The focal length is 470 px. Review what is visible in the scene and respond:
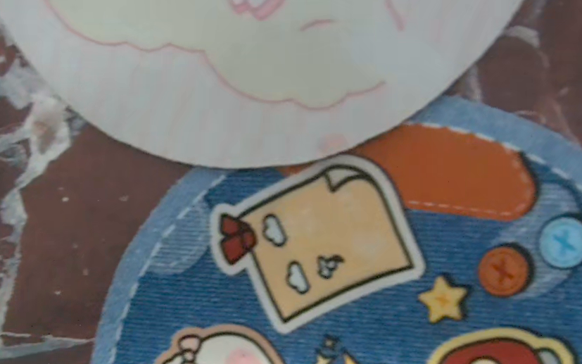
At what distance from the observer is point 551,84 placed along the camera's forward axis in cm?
13.6

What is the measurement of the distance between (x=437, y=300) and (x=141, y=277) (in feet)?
0.294

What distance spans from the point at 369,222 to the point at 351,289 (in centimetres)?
1.9

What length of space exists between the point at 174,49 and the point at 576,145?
0.116 metres

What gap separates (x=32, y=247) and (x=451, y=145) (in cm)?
13.4

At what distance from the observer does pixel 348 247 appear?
5.44 inches

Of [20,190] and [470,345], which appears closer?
[470,345]

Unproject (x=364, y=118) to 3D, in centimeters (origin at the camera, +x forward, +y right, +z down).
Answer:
(13.7, 2.0, -1.5)

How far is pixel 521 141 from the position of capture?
0.134 meters

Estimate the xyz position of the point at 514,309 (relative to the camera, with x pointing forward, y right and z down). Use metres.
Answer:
(0.131, 0.062, 0.034)

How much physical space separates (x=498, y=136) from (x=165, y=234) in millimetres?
100

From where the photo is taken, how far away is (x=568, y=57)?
0.444ft

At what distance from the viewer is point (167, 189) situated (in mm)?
148

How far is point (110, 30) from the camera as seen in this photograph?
0.150 meters

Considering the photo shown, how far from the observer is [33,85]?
15.5 cm

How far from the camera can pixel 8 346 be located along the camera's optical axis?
152mm

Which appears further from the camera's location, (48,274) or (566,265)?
(48,274)

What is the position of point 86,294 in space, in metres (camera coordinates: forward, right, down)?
(0.150, -0.067, 0.035)

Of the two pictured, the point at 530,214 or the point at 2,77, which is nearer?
the point at 530,214

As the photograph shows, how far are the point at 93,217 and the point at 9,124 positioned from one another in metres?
0.040

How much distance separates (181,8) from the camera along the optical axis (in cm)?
14.8
